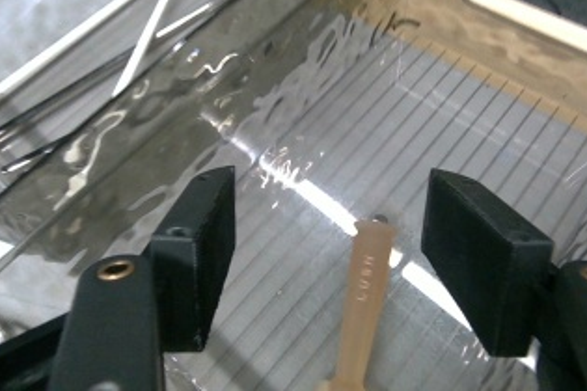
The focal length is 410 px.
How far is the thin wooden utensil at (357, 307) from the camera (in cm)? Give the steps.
True span ≈ 1.8 cm
Edge pixels: (343, 304), (381, 313)
Span in pixels = √((381 - 343)² + (313 - 304)²) = 39 px
Depth = focal length · true span / span in pixels = 410 · 1.8 / 39 = 18.9 cm
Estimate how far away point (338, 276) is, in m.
0.194
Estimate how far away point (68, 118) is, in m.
0.261
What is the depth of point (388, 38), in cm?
26.0
